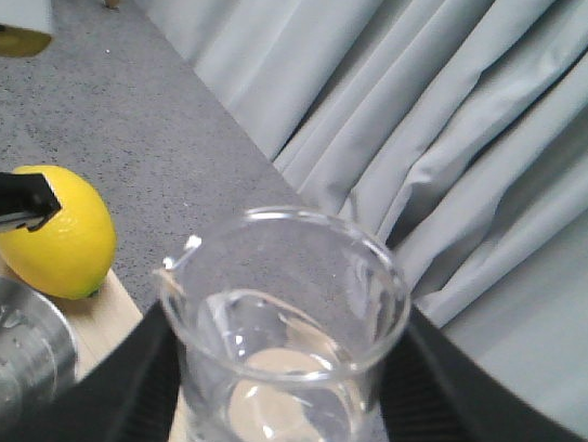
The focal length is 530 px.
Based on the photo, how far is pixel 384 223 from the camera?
1.970 ft

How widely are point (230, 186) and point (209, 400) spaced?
0.50 metres

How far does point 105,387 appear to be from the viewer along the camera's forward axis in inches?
3.12

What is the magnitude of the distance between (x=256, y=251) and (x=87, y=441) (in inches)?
2.45

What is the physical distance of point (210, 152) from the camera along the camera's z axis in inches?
24.27

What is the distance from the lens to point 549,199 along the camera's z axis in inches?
20.40

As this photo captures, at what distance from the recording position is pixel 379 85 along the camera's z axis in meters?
0.58

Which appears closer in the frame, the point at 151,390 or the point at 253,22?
the point at 151,390

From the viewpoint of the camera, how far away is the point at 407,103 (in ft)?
1.94

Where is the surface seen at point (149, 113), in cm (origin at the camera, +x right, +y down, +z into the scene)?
(-16.4, -12.2, 59.7)

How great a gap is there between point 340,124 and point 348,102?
27mm

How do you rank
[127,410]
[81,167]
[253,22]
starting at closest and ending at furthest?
[127,410] → [81,167] → [253,22]

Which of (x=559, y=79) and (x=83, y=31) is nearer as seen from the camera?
(x=559, y=79)

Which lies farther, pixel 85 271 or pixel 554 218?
pixel 554 218

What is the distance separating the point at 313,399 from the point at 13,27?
0.403ft

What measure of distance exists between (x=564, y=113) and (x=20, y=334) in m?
0.49

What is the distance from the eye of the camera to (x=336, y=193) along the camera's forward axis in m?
0.65

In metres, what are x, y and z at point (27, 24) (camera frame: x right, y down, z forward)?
(-0.074, -0.054, 0.145)

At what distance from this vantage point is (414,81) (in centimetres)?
57.5

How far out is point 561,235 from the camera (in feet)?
1.78

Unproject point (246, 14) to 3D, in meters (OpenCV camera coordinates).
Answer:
(-0.065, -0.282, 0.714)

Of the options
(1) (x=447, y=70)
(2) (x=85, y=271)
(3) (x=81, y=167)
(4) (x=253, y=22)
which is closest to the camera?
(2) (x=85, y=271)

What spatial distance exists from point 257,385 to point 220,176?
0.51 metres
